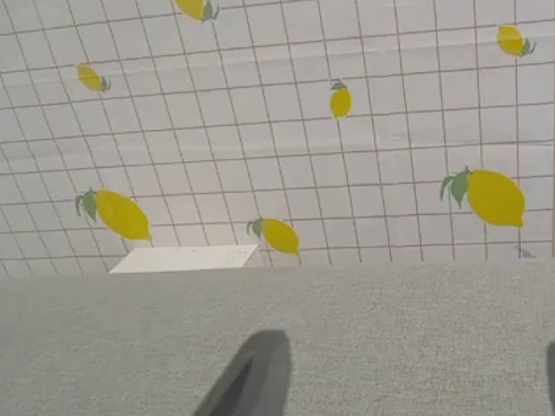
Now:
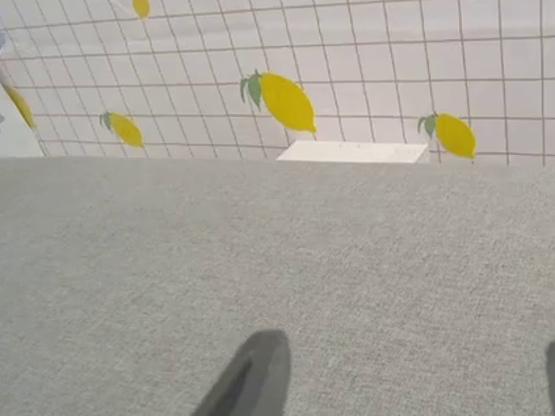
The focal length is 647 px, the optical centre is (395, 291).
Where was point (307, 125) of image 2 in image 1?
[144, 234]
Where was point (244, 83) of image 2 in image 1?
[79, 199]
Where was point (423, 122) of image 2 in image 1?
[251, 226]
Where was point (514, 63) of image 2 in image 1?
[323, 174]
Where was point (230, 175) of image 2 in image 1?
[70, 287]
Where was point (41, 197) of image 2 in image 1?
out of view
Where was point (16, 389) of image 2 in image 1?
out of view
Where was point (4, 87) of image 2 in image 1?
out of view
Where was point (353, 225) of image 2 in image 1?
[172, 318]
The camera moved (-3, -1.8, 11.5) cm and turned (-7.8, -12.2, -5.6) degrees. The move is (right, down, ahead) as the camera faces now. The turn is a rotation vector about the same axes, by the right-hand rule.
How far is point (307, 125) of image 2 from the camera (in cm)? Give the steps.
In image 1: (144, 234)
Lens distortion: small
Without the rotation = (144, 234) rotated by (7.8, 12.2, 5.6) degrees = (299, 132)
Parallax in x = 299 − 307 = -8 px, too small to triangulate
Depth by eye ≈ 96.5 cm
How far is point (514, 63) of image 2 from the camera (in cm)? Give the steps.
In image 1: (323, 174)
Lens distortion: small
Without the rotation = (323, 174) rotated by (7.8, 12.2, 5.6) degrees = (478, 80)
Parallax in x = 478 − 514 = -36 px
Pixels from centre = 478 − 395 = 83 px
Depth = (focal length × move right − pixels from centre × move ahead) ÷ parallax = (647 × (-3) − 83 × 11.5) ÷ (-36) = (-1941 − 954.5) ÷ (-36) = -2895.5 ÷ (-36) = 80.4 cm
